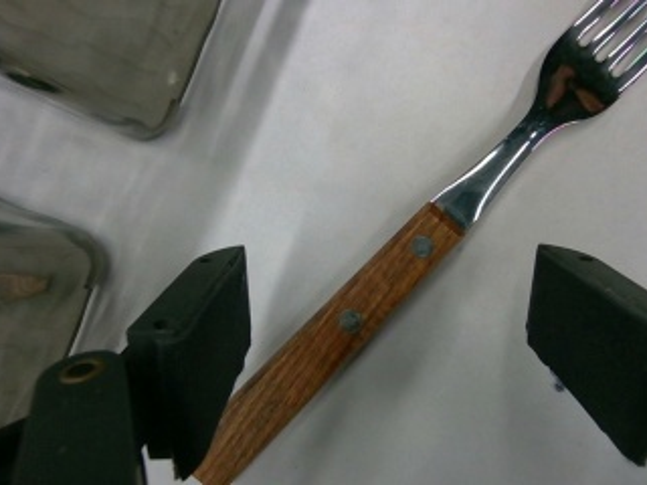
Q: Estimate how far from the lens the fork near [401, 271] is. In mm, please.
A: 115
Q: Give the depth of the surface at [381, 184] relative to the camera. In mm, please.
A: 128
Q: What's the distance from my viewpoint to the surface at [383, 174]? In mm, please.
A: 128
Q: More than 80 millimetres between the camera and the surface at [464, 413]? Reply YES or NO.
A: YES
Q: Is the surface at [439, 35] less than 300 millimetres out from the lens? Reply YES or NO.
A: YES
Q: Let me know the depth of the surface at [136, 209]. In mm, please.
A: 134
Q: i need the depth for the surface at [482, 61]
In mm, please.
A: 126
